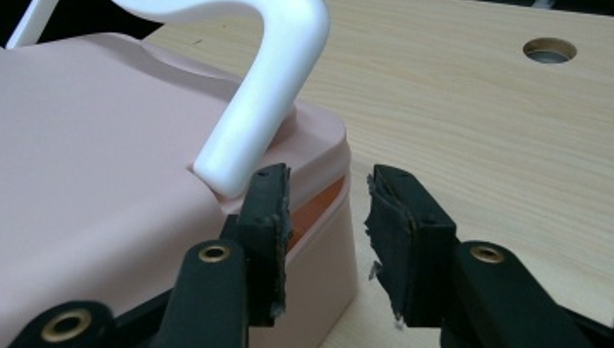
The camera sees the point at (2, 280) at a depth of 8.5 cm.
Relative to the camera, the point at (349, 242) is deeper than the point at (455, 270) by 16.0 cm.
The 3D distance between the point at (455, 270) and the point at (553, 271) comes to 24.0 cm.
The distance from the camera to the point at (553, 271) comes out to 25.7 cm.
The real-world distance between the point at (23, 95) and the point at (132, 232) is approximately 14.3 cm.
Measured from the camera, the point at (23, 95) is 18.4 cm away.
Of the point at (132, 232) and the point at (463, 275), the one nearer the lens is the point at (463, 275).
